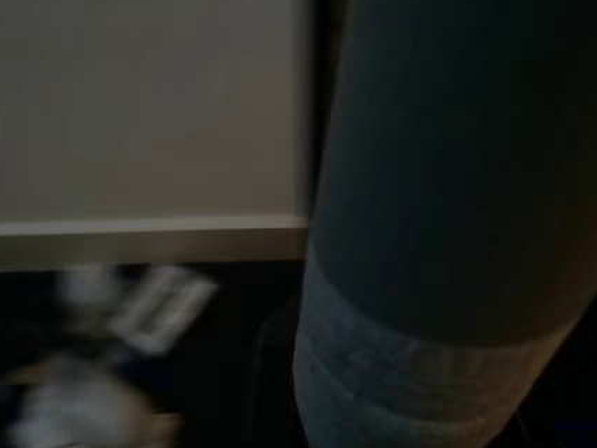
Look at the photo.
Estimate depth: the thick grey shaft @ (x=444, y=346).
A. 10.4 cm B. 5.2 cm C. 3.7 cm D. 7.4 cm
B. 5.2 cm
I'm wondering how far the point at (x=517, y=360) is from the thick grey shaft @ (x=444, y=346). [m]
0.009 m
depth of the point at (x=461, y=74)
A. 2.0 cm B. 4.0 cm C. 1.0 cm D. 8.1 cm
B. 4.0 cm
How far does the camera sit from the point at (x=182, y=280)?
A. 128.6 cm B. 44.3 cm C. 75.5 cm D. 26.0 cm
C. 75.5 cm
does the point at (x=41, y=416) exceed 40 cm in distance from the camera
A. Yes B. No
A. Yes
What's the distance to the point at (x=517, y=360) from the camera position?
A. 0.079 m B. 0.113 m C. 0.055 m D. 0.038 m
C. 0.055 m
